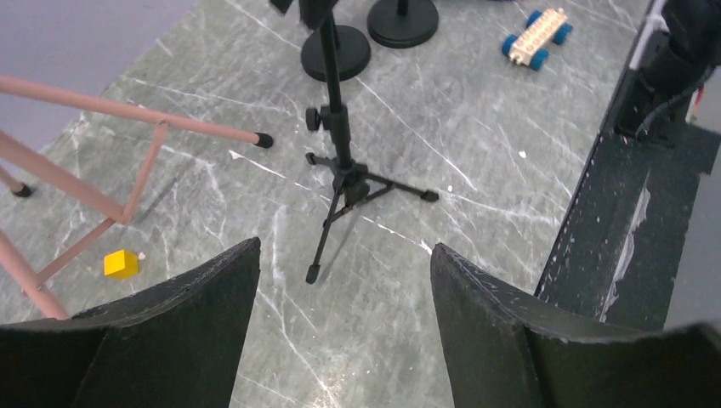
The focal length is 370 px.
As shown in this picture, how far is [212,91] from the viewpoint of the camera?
0.57 metres

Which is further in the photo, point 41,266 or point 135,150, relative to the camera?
point 135,150

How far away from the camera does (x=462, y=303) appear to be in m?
0.10

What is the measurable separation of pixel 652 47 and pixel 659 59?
0.289ft

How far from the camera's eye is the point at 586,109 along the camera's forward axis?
1.609 ft

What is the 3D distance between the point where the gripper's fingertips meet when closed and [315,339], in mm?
283

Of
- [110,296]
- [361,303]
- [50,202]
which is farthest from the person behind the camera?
[50,202]

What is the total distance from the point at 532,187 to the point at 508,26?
11.19 inches

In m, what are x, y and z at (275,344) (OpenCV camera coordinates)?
(-0.091, 0.151, 0.400)

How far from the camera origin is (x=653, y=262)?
39.3 centimetres

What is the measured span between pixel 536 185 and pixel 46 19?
68.9cm

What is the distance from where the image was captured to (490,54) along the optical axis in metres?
0.55

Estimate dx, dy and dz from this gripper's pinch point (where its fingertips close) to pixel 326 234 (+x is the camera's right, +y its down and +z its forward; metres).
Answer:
(-0.032, 0.015, 0.277)

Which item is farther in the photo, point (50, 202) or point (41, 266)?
point (50, 202)

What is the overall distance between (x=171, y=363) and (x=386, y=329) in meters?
0.34

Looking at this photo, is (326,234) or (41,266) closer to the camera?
(326,234)

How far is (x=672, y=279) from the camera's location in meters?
0.38

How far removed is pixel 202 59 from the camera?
605mm

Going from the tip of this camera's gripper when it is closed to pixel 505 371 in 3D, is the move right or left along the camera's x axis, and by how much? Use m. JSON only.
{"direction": "right", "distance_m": 0.035}

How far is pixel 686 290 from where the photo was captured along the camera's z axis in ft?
1.24

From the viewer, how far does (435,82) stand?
53.5cm

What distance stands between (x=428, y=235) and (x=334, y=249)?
0.11 m

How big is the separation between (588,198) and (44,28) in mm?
750

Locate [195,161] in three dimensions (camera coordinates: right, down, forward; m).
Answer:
(-0.231, -0.064, 0.517)

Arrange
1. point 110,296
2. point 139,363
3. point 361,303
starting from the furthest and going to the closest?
point 110,296
point 361,303
point 139,363

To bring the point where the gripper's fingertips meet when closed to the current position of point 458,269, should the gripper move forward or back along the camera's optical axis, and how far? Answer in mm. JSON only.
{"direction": "back", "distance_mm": 38}

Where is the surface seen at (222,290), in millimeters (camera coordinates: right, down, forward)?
(-41, 25, 109)
